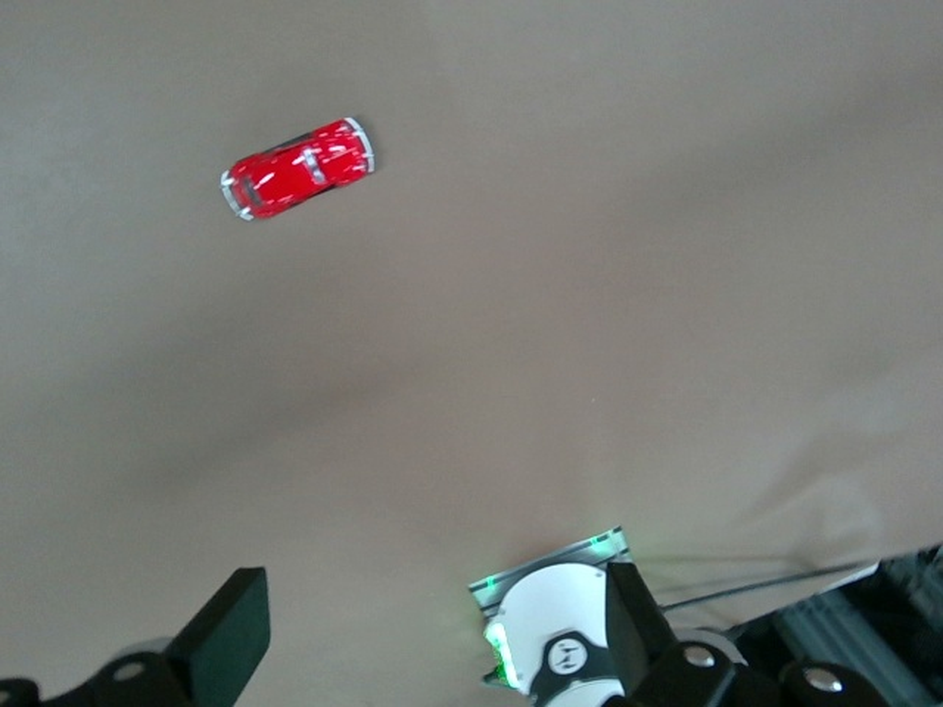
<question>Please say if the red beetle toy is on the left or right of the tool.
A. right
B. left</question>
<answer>B</answer>
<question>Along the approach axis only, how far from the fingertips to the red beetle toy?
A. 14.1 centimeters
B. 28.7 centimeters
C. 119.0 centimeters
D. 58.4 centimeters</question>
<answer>B</answer>
